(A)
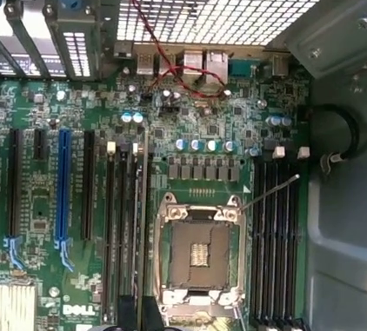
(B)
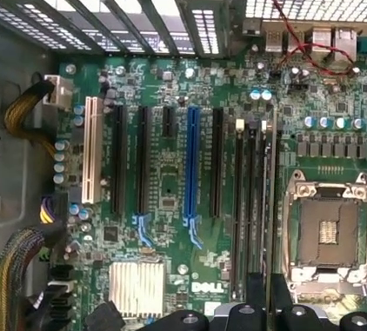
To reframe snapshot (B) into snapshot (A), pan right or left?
Right
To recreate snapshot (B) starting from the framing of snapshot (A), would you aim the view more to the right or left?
Left
